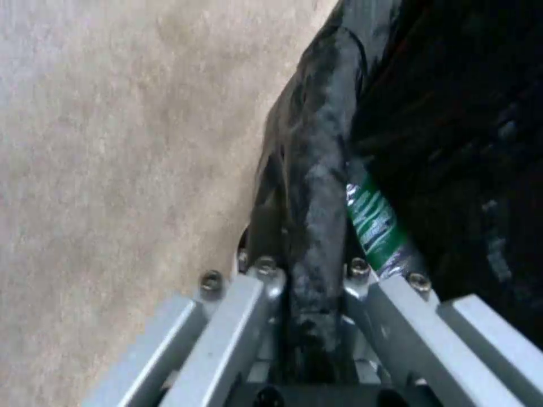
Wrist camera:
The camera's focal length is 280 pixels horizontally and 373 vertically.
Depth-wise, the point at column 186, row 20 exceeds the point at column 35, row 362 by 110 millimetres.
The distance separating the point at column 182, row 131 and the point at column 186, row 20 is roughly 123 millimetres.
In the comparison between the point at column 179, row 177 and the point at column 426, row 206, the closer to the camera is the point at column 426, row 206.
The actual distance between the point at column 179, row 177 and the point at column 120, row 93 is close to 103 millimetres.
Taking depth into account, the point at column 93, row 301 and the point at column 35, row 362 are 61 millimetres apart.
